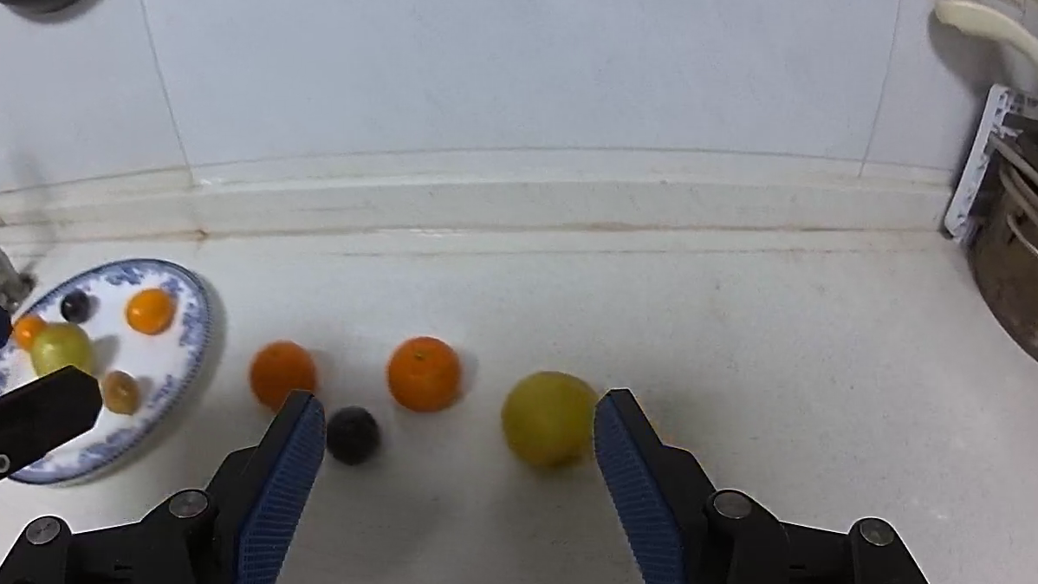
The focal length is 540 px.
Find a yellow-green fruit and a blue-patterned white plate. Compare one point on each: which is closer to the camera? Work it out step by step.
Yellow-green fruit: at (545, 415), depth ≈ 23.5 cm
Blue-patterned white plate: at (165, 364), depth ≈ 31.5 cm
Compare the depths: 23.5 < 31.5
Answer: yellow-green fruit
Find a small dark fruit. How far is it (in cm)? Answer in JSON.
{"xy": [353, 431], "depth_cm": 25.6}
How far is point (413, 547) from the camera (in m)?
0.226
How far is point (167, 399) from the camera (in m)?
0.284
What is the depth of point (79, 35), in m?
0.341
